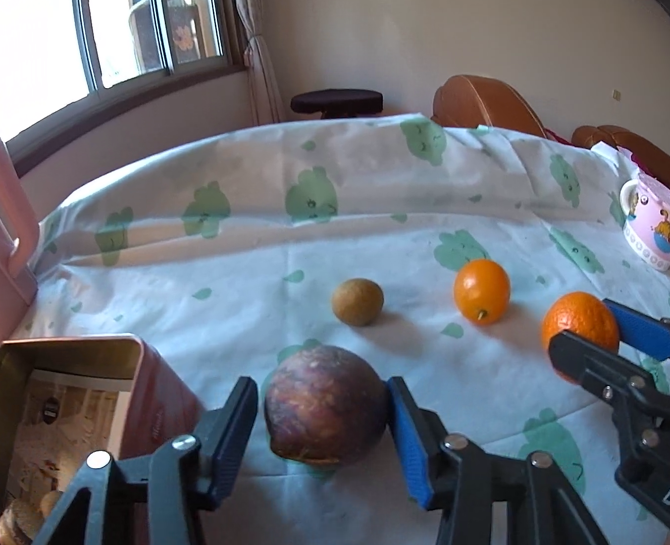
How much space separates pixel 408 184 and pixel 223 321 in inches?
7.36

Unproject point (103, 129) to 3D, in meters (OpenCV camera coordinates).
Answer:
(-0.901, -0.612, 0.849)

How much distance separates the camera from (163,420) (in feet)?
0.321

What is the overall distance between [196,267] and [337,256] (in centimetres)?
10.5

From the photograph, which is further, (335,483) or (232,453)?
(335,483)

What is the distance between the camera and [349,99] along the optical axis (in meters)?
1.640

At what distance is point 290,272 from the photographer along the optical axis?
0.659 feet

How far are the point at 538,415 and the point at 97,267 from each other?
34.5cm

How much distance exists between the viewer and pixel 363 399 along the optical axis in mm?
93

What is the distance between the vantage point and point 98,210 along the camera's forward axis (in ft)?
0.762

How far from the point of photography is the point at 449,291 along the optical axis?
0.605 feet

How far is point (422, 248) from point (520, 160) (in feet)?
0.566

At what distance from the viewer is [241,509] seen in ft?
0.305

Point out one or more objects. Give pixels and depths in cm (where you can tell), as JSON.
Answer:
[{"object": "open red tin", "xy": [56, 365]}, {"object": "dark purple-brown round fruit", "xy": [325, 405], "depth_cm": 8.8}]

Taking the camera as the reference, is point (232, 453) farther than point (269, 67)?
No

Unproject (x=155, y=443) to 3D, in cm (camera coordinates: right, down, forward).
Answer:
(-6.9, 6.4, 8.7)

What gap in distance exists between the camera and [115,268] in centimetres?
21.4

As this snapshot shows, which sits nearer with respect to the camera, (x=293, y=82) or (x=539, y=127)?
(x=539, y=127)
